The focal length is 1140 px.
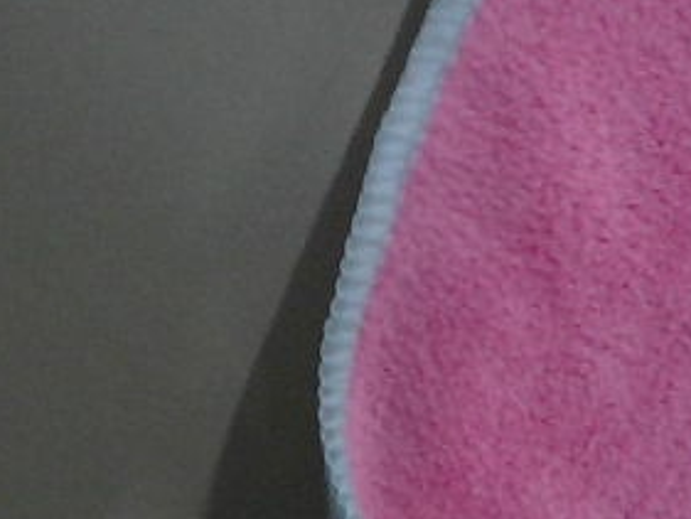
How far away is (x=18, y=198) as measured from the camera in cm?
15.2

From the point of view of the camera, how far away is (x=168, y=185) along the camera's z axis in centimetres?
15.7

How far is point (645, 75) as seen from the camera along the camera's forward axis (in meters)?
0.172

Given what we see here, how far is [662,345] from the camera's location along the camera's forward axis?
0.178 meters

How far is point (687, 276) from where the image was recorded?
0.584ft

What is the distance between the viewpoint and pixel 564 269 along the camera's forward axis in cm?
17.1

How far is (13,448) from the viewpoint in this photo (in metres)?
0.155

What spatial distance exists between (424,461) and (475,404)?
0.037ft

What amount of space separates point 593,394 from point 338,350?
42 mm

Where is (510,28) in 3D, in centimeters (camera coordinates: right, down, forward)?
(2.4, -3.4, 16.6)

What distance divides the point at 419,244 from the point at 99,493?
0.185 ft

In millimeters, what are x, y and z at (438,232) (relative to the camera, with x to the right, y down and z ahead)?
(14, -4, 166)

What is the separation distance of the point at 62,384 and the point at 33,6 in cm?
5.0

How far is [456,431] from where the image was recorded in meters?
0.169

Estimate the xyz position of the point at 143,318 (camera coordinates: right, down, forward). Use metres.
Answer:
(-0.028, 0.008, 0.158)

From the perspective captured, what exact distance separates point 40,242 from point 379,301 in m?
0.047

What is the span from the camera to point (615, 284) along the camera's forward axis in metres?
0.174

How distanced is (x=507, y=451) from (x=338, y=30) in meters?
0.067
